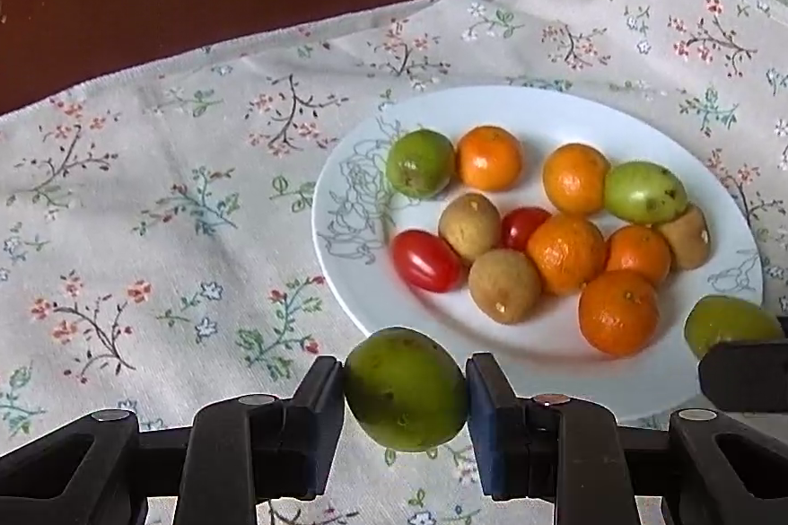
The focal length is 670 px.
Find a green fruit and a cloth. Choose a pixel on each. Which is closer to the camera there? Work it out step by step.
Green fruit: pixel (406, 389), depth ≈ 13.9 cm
Cloth: pixel (111, 243), depth ≈ 27.6 cm
Compare the depths: 13.9 < 27.6
Answer: green fruit
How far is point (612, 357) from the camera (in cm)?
24.8
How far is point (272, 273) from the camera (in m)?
0.28
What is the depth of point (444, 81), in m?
0.38
